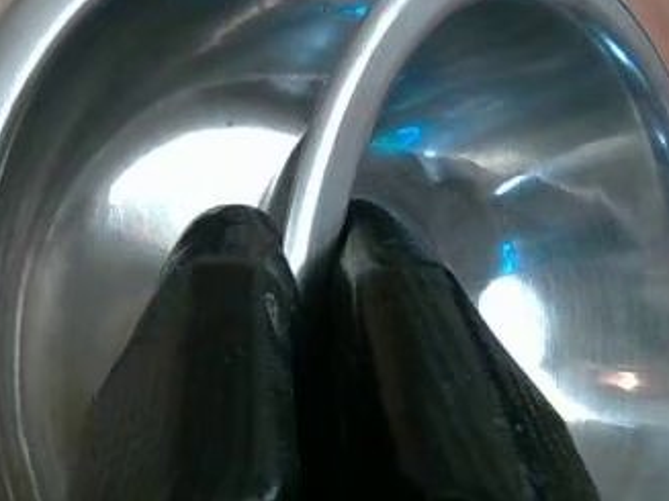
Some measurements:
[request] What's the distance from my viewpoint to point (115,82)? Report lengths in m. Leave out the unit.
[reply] 0.133
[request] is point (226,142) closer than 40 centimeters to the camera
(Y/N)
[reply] Y
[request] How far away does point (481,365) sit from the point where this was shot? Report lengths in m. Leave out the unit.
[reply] 0.070
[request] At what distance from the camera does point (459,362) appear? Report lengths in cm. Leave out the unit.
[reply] 6.9
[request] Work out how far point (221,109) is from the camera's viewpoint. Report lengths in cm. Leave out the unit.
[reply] 15.6
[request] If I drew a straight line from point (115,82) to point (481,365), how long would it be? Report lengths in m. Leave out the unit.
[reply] 0.087
